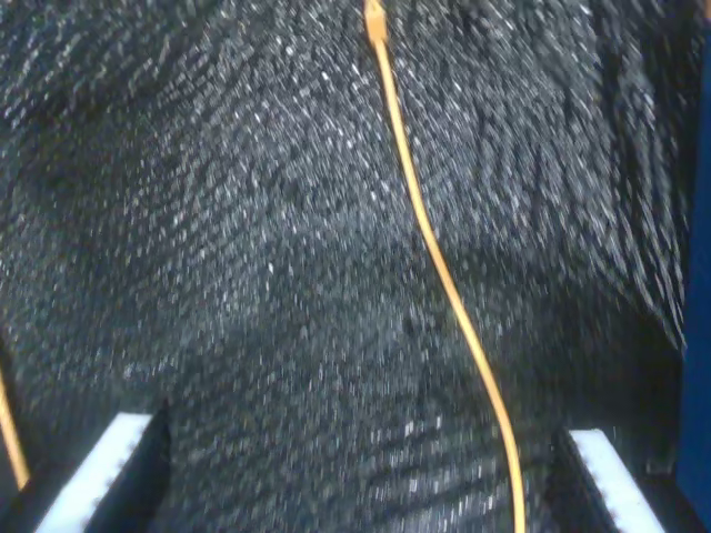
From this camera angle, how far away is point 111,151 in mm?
431

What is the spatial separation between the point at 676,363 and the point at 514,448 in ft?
0.39

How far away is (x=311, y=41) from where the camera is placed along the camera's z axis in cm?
44.7

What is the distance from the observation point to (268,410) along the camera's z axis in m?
0.41

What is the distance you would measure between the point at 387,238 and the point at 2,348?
0.797 ft

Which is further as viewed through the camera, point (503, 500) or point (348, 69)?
point (348, 69)

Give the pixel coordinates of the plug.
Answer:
(374, 17)

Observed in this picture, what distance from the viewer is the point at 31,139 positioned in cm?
43.1

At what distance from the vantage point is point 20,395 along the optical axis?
407 mm

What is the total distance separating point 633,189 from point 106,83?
348mm

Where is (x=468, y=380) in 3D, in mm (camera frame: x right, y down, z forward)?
(65, 72, 422)

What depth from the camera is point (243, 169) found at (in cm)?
43.4

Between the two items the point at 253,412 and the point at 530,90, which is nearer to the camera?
the point at 253,412

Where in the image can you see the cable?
(444, 277)

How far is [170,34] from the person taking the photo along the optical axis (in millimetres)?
442

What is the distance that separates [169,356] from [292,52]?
210 millimetres

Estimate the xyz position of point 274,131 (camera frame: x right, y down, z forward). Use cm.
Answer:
(-5.7, -8.6, 43.9)

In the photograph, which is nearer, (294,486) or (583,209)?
(294,486)

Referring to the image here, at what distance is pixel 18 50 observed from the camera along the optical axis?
17.20 inches
